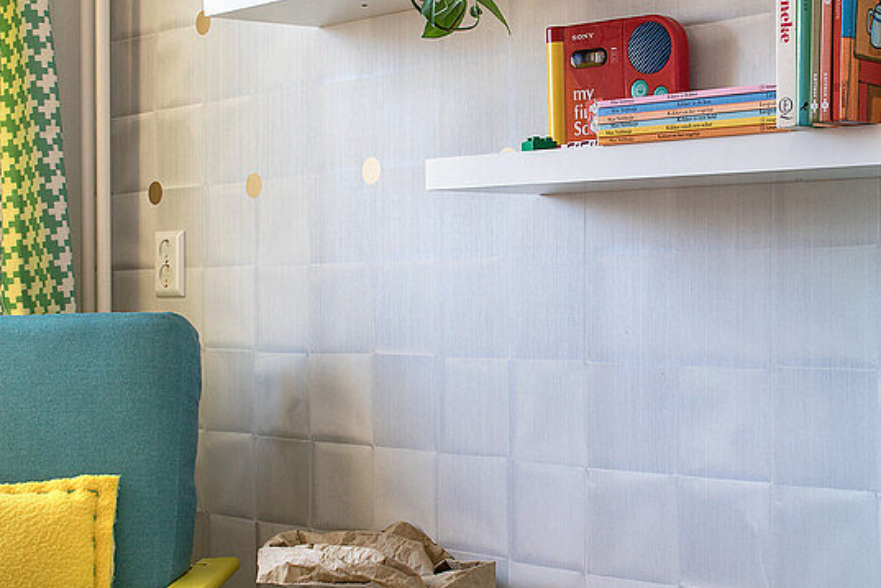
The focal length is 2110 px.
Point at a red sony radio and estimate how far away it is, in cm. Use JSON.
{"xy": [612, 68], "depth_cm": 214.3}
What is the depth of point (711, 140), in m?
1.955
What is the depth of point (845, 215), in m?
2.050
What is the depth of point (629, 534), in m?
2.266
